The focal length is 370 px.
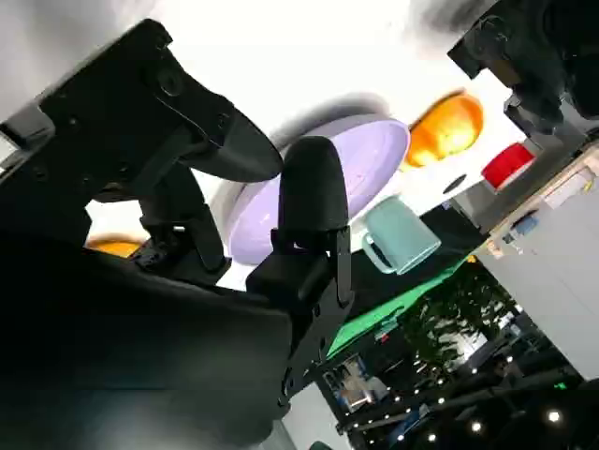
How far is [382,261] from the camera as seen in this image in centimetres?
54.4

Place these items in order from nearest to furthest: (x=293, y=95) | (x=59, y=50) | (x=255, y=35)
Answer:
1. (x=59, y=50)
2. (x=255, y=35)
3. (x=293, y=95)

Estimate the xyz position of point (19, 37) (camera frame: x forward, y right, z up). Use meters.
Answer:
(0.129, -0.100, 0.068)

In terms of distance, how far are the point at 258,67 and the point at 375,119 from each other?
105 mm

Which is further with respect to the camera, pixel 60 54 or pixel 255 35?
pixel 255 35

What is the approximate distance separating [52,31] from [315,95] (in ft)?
0.508

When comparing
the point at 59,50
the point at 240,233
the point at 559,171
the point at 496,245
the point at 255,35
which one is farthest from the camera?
the point at 496,245

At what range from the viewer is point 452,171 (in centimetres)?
62.3

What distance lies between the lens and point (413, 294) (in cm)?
111.3

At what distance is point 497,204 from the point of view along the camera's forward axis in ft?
6.645

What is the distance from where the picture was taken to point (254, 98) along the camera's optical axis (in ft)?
0.717

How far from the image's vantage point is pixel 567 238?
2.051m

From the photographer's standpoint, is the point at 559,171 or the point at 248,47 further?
the point at 559,171

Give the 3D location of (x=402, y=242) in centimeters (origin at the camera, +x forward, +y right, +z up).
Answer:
(50.6, 14.2, -1.9)

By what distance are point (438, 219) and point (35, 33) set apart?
1142 millimetres

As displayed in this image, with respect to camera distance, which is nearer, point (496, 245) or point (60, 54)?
point (60, 54)

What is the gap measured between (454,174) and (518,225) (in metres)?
1.861

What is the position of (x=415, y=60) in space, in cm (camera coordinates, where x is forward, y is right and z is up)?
(28.5, 9.0, 13.2)

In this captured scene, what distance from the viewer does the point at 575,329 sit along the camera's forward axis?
7.417ft

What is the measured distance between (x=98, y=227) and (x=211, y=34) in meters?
0.138

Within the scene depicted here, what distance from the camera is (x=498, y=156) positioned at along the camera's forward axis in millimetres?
722

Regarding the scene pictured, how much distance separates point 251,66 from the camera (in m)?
0.197

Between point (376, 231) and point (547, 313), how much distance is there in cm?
242.2
